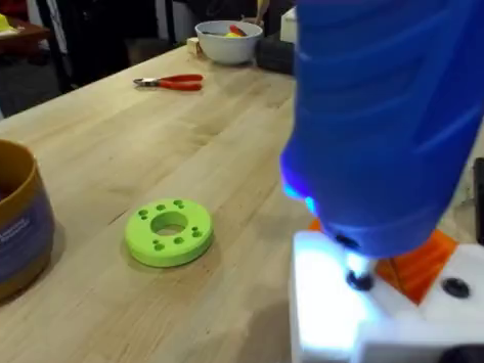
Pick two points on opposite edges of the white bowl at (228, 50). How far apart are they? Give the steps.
Actual span: about 12.4 cm
Edge pixels: (200, 42), (256, 42)
Apparent span = 256 - 200 = 56 px
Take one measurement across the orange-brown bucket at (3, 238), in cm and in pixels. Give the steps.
Actual span: about 14.5 cm
Edge pixels: (3, 140), (3, 299)
Apparent span = 299 - 140 = 159 px
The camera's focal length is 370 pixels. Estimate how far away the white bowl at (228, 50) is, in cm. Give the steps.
Depth = focal length * actual span / apparent span = 370 * 12.4 / 56 = 81.9 cm
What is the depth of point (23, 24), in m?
1.440
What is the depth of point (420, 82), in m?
0.093
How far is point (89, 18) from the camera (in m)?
2.426
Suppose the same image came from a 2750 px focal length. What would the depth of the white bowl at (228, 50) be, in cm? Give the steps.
Depth = focal length * actual span / apparent span = 2750 * 12.4 / 56 = 608.9 cm
